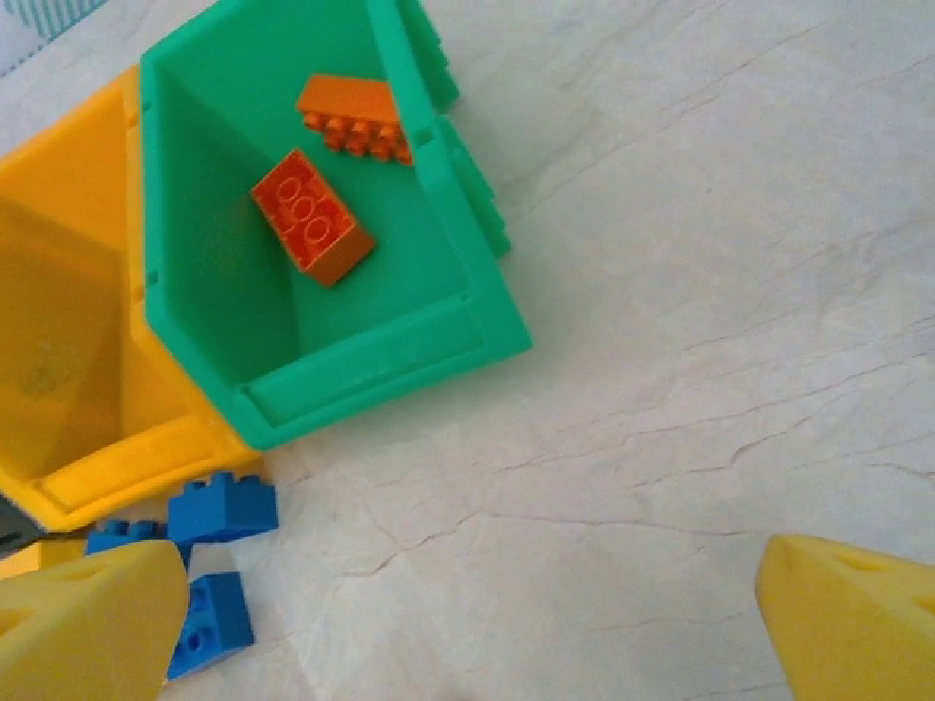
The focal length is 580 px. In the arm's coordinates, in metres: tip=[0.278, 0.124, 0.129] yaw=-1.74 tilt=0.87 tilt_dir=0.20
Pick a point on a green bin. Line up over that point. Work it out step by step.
Green bin: pixel (373, 373)
Spot straight below the gripper: (607, 557)
Error right in the image ~ -0.070 m
Error up in the image ~ 0.064 m
Image right, in the arm's axes = (cos(yaw), sin(yaw)) = (cos(-1.74), sin(-1.74)) = (-0.168, -0.986)
Image up, in the arm's axes = (-sin(yaw), cos(yaw)) = (0.986, -0.168)
Move = error right * image right + error up * image up = -0.070 * (-0.168, -0.986) + 0.064 * (0.986, -0.168) = (0.075, 0.058) m
Target = tip + move = (0.278, 0.124) + (0.075, 0.058) = (0.353, 0.182) m
Distance to move = sqrt(0.075**2 + 0.058**2) = 0.095 m
Lined up to begin with (within 0.02 m)? 0.095 >= 0.02, so no
